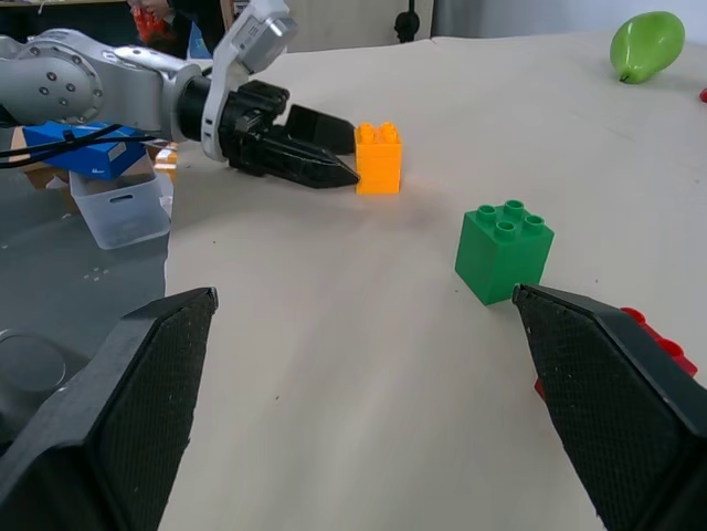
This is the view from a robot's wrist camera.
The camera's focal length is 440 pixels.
The green pear would vanish from the frame earliest under a pan in which direction, right or left? -> Left
If the image were mirrored left-to-right, which side would the green pear be on relative to the green cube @ <506, 240>, right or left? -> Left
Splitting the picture with one vertical line so the orange-yellow cube @ <379, 146> and the green cube @ <506, 240> land on different sides, which side gets the green cube @ <506, 240>: right or left? -> Right
With one ping from a sonar on the camera, would it pick up the echo off the green pear after the one off the orange-yellow cube @ <379, 146>? -> Yes
Suppose both were swapped for identical balls at the same spots. Which ball would appear larger, the green cube @ <506, 240> or the green pear? -> The green cube
